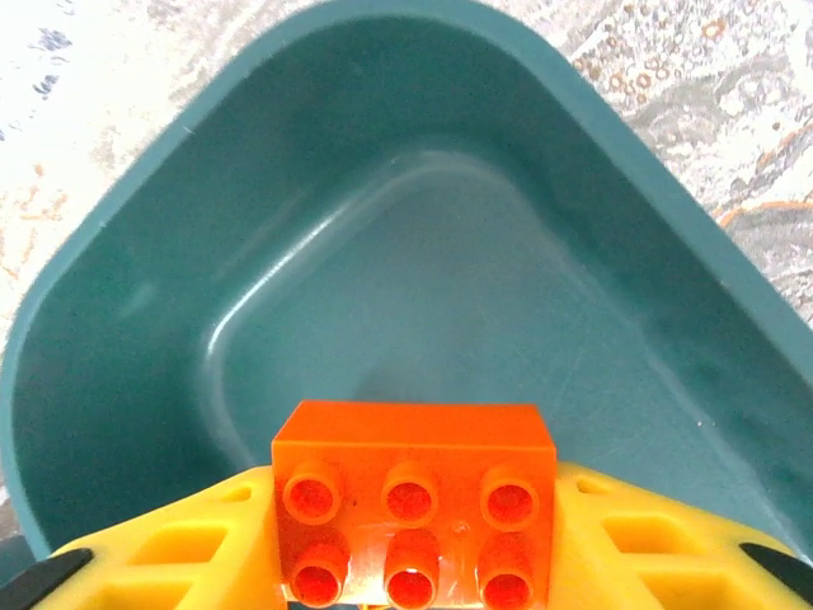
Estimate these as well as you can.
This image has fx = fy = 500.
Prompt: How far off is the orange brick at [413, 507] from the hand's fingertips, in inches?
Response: Roughly 0.6 in.

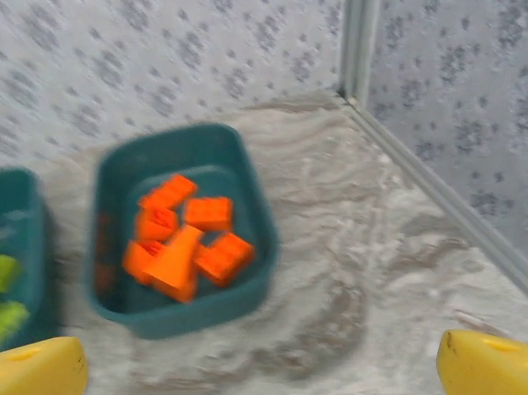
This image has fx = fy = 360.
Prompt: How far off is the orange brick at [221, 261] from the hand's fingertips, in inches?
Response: Roughly 9.8 in.

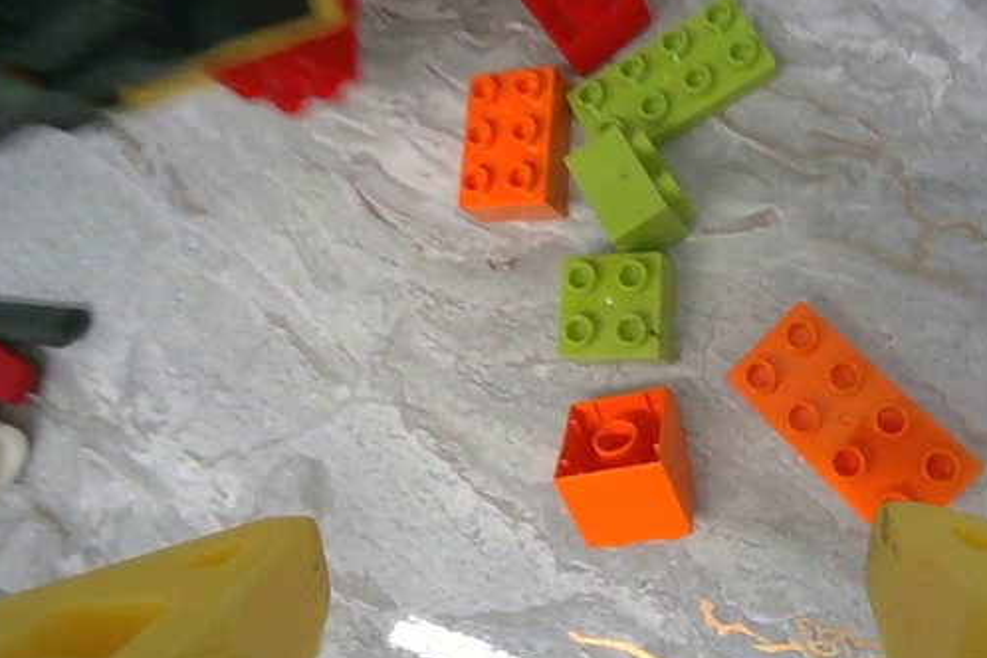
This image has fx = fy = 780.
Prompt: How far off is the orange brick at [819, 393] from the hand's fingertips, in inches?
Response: Roughly 5.3 in.

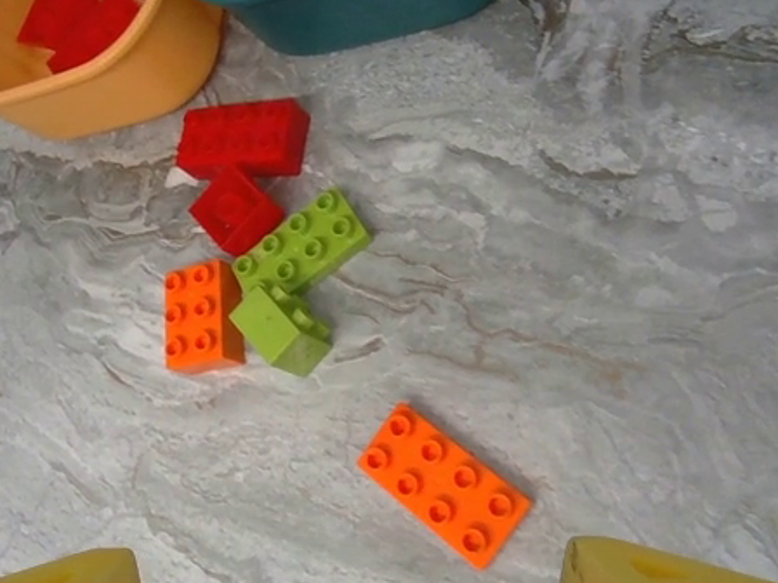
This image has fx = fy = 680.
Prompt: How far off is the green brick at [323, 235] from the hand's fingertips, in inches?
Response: Roughly 8.8 in.

